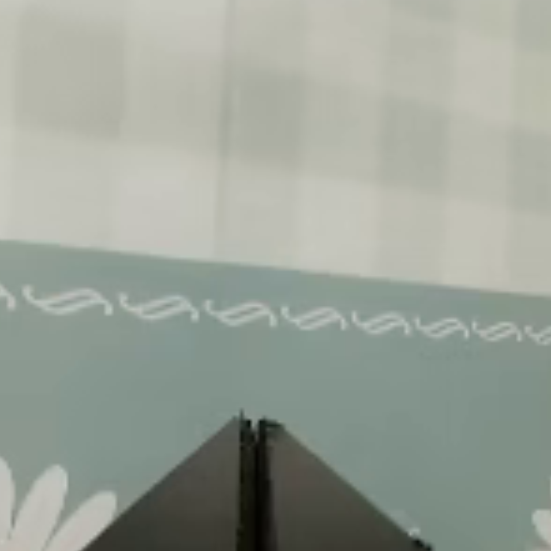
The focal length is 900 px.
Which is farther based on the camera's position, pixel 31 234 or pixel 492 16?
pixel 492 16

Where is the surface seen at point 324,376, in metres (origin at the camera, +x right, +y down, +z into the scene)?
(0.020, 0.042, 0.369)

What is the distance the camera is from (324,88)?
0.37 m

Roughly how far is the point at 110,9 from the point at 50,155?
0.06 m

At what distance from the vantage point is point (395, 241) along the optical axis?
0.39 meters

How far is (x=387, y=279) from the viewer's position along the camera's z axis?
0.39 metres

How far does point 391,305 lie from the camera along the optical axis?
15.28 inches

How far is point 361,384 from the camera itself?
1.242 feet

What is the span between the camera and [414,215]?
15.57 inches

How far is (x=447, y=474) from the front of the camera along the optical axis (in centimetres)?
40.1

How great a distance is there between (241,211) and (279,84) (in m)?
0.05

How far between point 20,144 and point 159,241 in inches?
2.35

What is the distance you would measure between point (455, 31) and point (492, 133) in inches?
1.93

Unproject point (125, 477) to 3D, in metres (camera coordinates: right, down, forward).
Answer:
(-0.054, 0.073, 0.322)

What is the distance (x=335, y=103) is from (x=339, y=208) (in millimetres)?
43

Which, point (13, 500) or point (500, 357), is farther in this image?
point (500, 357)

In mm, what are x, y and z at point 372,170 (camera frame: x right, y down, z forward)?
(41, -44, 384)

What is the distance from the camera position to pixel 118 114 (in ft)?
1.06

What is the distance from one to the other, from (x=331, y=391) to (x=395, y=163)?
4.03 inches

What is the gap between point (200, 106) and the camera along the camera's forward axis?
0.34 m
